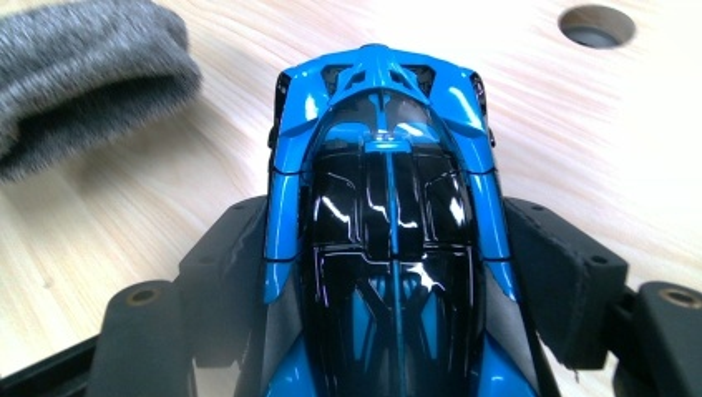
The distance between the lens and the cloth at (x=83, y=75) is 6.8 in.
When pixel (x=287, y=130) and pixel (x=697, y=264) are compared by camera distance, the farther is pixel (x=697, y=264).
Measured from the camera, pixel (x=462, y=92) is 3.7 in away.
